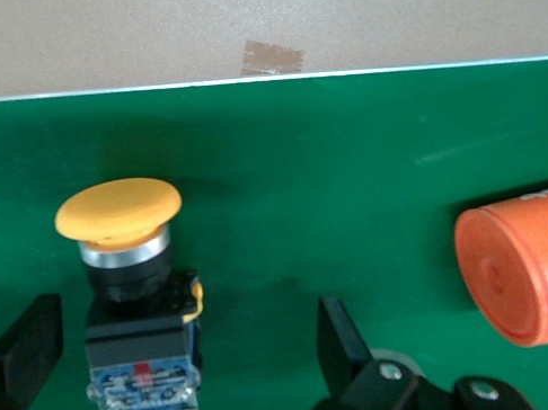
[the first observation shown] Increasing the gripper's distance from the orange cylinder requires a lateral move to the left.
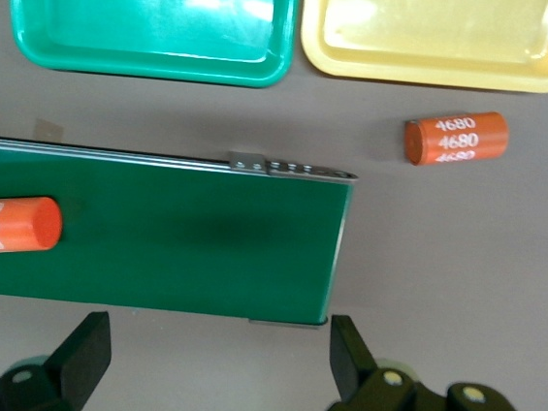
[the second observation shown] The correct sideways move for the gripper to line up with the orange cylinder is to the left.
